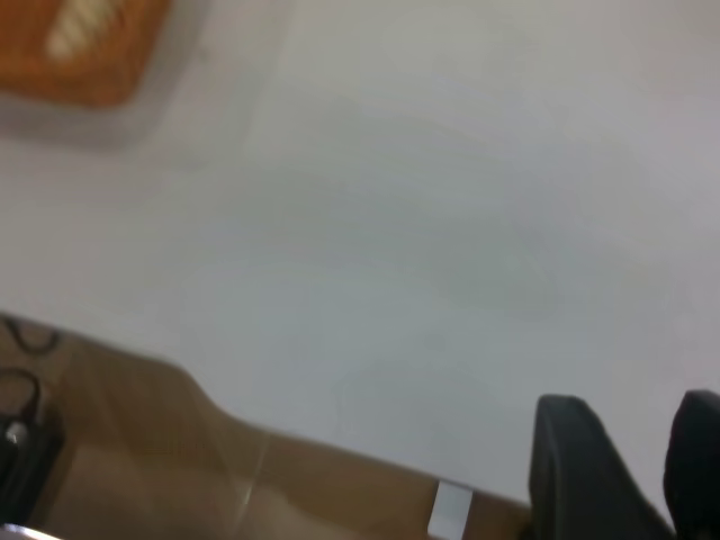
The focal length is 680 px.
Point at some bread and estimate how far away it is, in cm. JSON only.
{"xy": [91, 27], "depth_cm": 49.2}
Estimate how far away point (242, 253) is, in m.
0.485
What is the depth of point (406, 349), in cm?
46.0
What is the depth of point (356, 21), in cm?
57.2
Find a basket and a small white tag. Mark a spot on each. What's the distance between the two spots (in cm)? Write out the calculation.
Basket: at (68, 79), depth ≈ 44.2 cm
Small white tag: at (452, 510), depth ≈ 42.3 cm
Offset in the image plane ≈ 36.4 cm
Depth offset = 44.2 - 42.3 = 1.9 cm
Distance = sqrt(offset in the image plane^2 + depth offset^2) = sqrt(36.4^2 + 1.9^2) = 36.4 cm
